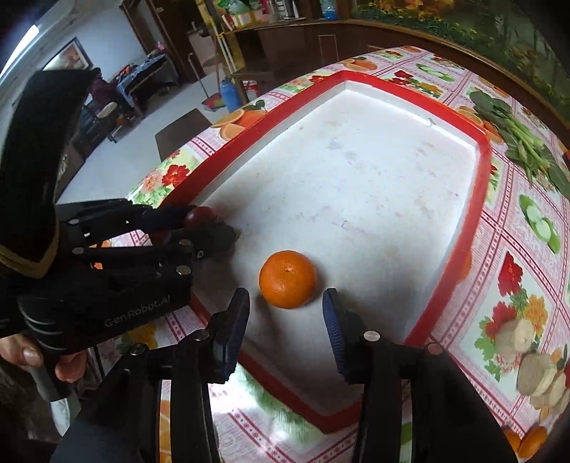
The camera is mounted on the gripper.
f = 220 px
Question: Please tell me the depth of the surface at column 316, row 184 as seen from the camera. A rough figure will do.
Answer: approximately 17 cm

Question: What's the length of the vector from the surface at column 202, row 308 to the surface at column 171, row 280? A rough figure will do.
Answer: approximately 5 cm

Question: what is distance between the surface at column 234, row 202 and the surface at column 316, row 184
A rough figure will do.
Answer: approximately 7 cm

Question: I want the one farther from the camera, the surface at column 202, row 308 or the surface at column 129, row 295.
Answer: the surface at column 202, row 308

Question: Tell me the distance from the viewpoint to the surface at column 234, row 202. A rough figure will do.
Answer: approximately 18 cm

Question: What's the distance to the surface at column 394, row 229 from the camera position? A rough figure will do.
Answer: approximately 14 cm

Question: closest to cam between the surface at column 171, row 280 and the surface at column 236, row 175?
Answer: the surface at column 171, row 280

Question: Calculate the distance from the surface at column 129, row 295 to the surface at column 236, row 175. A rough figure will do.
Answer: approximately 16 cm

